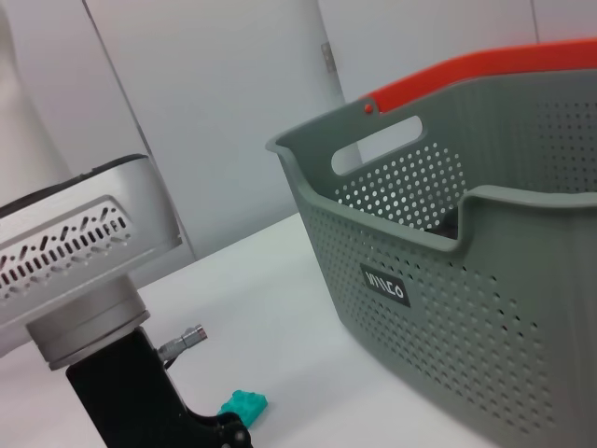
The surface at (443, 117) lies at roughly 23.1 in from the camera.
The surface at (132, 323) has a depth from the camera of 12.2 in.
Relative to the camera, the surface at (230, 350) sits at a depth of 22.8 in.
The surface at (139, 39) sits 30.7 in from the camera.
